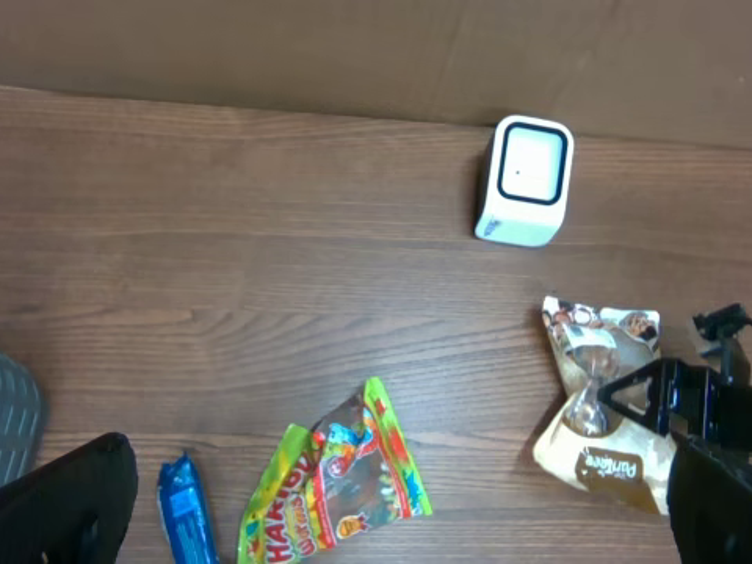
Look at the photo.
Query: An instruction says 'move ___ from the snack pouch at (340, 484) to reach the white barcode scanner' in the camera's view. Which word would make it wrong, left or right?
Result: Left.
Query: Which direction word would mislead someone about where the white barcode scanner is relative to the snack pouch, right or left?
Result: Left.
